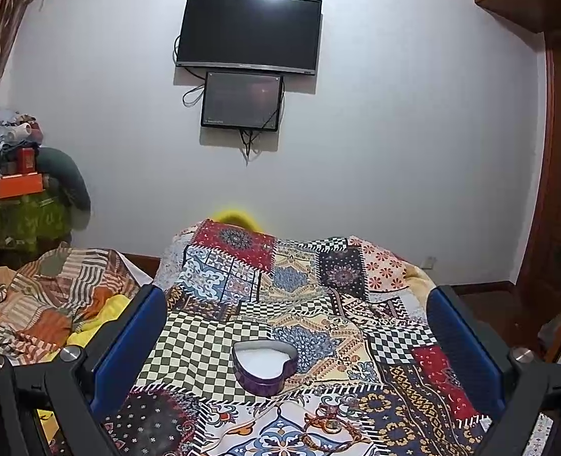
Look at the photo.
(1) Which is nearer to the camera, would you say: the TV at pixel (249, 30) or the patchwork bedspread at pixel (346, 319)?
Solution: The patchwork bedspread
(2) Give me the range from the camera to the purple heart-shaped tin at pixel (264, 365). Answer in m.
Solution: 0.4 meters
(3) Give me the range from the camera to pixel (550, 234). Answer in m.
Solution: 1.5 meters
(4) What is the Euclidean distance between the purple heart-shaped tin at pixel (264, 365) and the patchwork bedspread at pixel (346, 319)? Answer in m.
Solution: 0.2 meters
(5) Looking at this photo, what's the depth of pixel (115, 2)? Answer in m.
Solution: 1.3 meters
